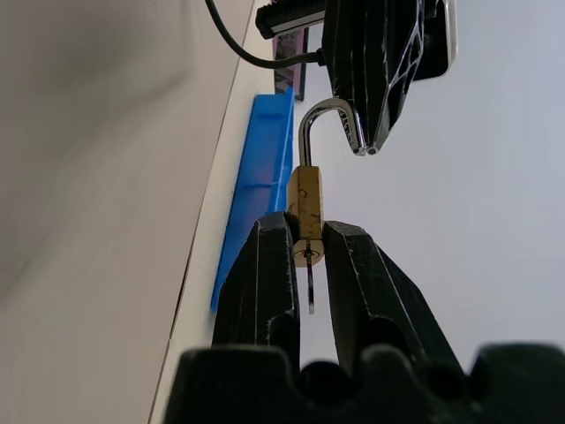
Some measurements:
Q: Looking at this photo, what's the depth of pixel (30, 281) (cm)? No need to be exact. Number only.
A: 13
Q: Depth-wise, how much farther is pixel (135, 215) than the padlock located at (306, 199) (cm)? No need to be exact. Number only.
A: 9
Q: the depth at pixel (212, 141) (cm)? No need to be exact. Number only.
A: 33
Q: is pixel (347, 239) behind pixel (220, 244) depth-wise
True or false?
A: False
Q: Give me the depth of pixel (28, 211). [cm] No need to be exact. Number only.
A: 12
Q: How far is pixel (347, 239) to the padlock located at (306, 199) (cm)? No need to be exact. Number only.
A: 2
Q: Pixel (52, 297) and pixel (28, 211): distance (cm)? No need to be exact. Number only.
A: 4
